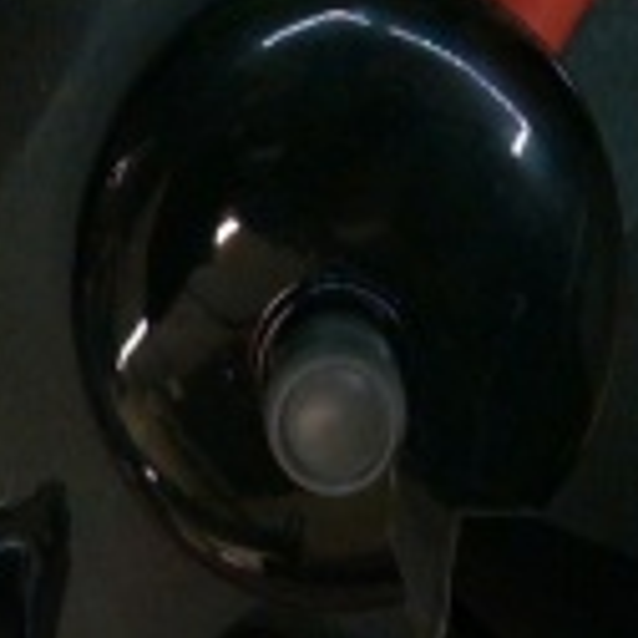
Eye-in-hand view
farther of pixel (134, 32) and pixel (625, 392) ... Pixel (625, 392).
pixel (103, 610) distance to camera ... 0.197 metres.
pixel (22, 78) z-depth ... 0.165 metres.
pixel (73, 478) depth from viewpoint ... 0.188 metres.
